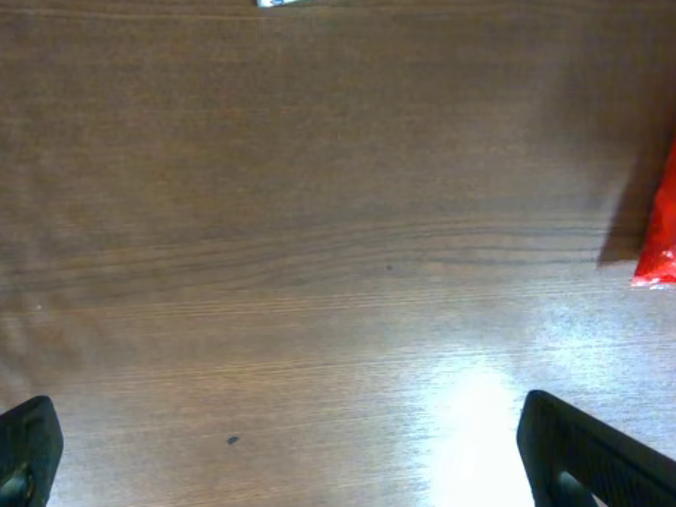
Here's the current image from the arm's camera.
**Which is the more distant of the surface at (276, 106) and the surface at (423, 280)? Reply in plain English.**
The surface at (423, 280) is farther.

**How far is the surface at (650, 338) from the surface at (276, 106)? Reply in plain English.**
Just about 13.4 inches.

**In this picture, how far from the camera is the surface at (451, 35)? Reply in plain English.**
The camera is 12.1 inches from the surface at (451, 35).

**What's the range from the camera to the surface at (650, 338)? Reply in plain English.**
15.4 inches, roughly.

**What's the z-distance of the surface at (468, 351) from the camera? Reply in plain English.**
The surface at (468, 351) sits about 14.3 inches away.

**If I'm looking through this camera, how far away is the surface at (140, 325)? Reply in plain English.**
Somewhere near 12.1 inches.

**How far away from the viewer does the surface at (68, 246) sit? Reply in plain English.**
About 11.3 inches.

